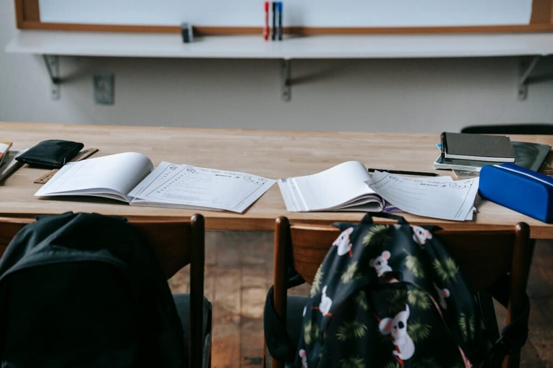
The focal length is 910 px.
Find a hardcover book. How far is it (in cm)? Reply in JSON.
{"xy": [477, 147], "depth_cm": 181.1}
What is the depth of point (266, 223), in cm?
154.7
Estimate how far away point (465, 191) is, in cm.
164.2
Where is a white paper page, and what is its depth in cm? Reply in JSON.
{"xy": [200, 188], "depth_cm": 164.4}
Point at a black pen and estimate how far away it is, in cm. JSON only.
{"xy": [404, 172], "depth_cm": 174.4}
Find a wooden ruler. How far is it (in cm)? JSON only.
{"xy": [74, 159], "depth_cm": 178.3}
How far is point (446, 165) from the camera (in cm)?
177.4
